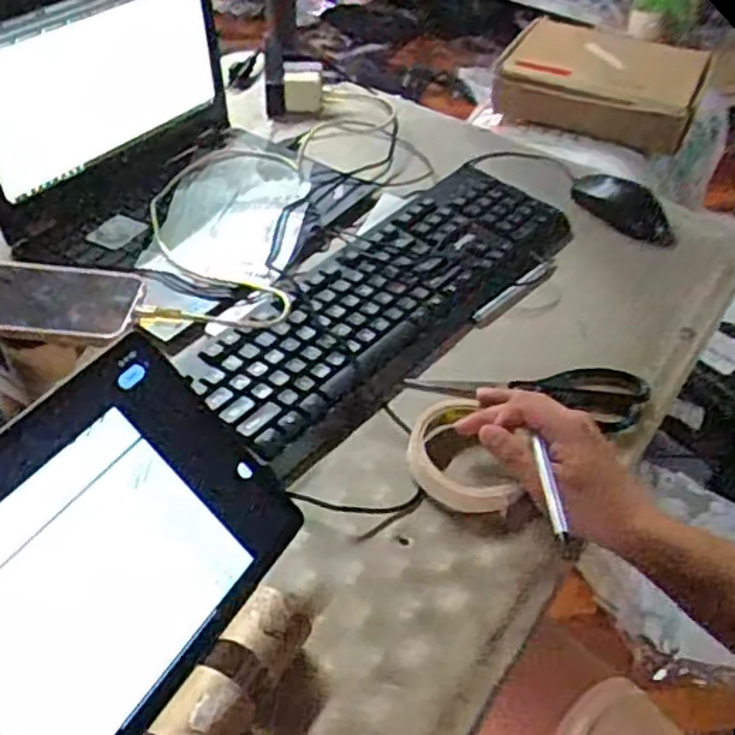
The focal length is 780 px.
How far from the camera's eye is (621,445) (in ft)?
2.041

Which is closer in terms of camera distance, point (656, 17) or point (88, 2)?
point (88, 2)

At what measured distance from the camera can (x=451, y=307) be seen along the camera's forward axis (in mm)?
713

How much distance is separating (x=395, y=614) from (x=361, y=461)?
0.442 feet

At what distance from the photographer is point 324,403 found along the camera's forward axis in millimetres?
618

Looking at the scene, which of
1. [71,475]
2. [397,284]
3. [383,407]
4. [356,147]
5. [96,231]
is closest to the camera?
[71,475]

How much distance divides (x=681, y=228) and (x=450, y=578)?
1.702 feet

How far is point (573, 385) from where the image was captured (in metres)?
0.658

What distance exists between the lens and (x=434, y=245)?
2.494 feet

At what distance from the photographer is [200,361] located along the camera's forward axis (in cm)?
63.6

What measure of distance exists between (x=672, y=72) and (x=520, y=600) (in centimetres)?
89.2

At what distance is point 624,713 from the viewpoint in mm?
657

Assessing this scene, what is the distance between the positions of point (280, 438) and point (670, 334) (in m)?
0.375

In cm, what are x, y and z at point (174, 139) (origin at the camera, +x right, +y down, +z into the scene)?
(-21.9, -25.9, 88.8)

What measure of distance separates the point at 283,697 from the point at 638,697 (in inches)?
14.27

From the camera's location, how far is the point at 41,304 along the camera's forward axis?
0.544 m

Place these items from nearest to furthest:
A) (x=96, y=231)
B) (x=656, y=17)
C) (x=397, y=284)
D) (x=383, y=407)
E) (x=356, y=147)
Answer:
1. (x=383, y=407)
2. (x=397, y=284)
3. (x=96, y=231)
4. (x=356, y=147)
5. (x=656, y=17)

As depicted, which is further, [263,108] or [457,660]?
[263,108]

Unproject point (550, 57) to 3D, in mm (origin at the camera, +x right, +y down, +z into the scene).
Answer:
(263, -445, 1125)

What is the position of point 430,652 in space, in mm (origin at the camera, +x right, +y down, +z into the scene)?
(39, 177, 486)

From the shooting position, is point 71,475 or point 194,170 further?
point 194,170

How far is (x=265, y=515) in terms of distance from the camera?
19.45 inches

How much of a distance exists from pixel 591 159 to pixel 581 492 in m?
0.711
